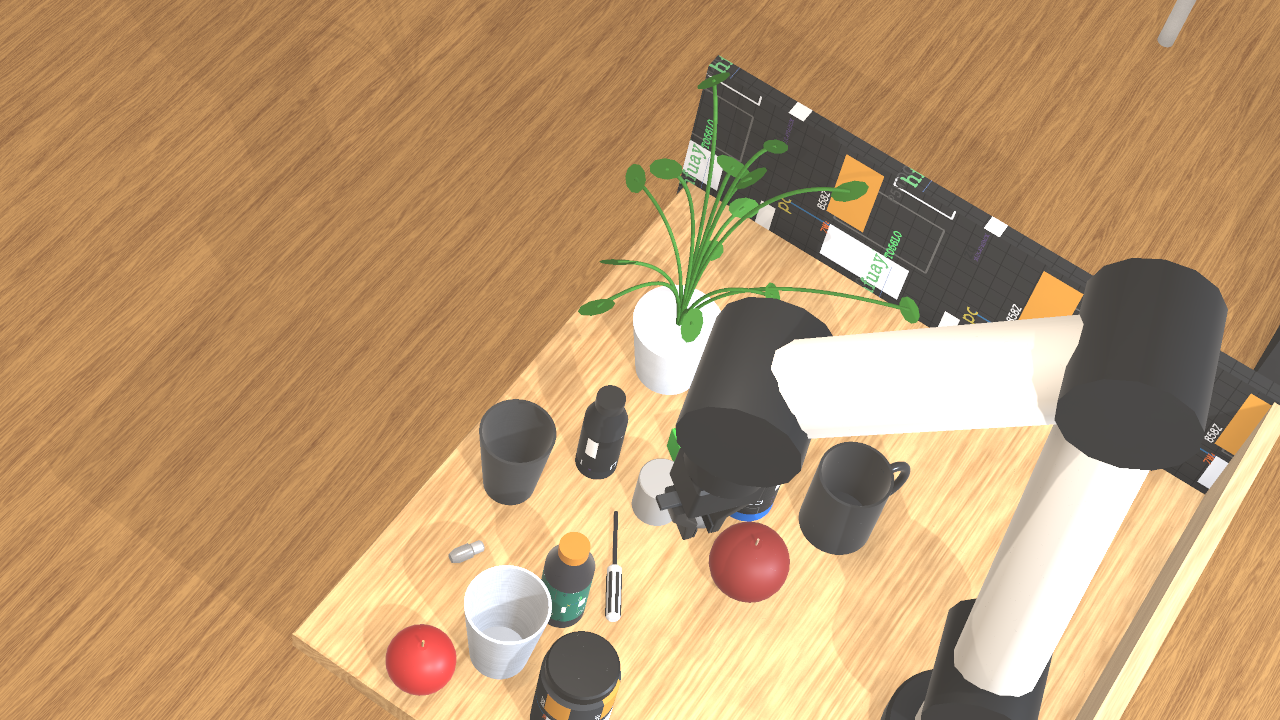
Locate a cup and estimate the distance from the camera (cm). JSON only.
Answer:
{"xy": [515, 443], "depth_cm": 208.7}

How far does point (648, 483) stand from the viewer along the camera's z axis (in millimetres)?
2056

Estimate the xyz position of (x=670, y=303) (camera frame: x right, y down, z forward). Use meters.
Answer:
(0.032, -0.060, 2.144)

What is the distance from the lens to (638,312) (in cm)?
213.2

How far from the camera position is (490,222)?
304.3cm

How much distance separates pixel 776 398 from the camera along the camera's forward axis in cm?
156.1

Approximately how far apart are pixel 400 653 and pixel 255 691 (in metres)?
0.73

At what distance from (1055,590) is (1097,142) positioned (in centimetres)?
178.9

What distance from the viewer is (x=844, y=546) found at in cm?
209.1

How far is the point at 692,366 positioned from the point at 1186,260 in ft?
4.43

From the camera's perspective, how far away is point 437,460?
280.4 centimetres

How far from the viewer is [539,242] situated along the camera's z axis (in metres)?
3.04

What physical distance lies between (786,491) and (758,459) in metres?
0.55

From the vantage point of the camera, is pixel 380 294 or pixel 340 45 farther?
pixel 340 45

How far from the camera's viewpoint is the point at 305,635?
6.473 ft

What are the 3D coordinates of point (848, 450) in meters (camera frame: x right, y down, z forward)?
(0.214, 0.093, 2.076)

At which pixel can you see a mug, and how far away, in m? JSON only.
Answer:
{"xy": [853, 485], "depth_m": 2.128}

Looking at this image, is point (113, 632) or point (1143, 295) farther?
point (113, 632)

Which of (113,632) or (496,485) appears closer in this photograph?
(496,485)
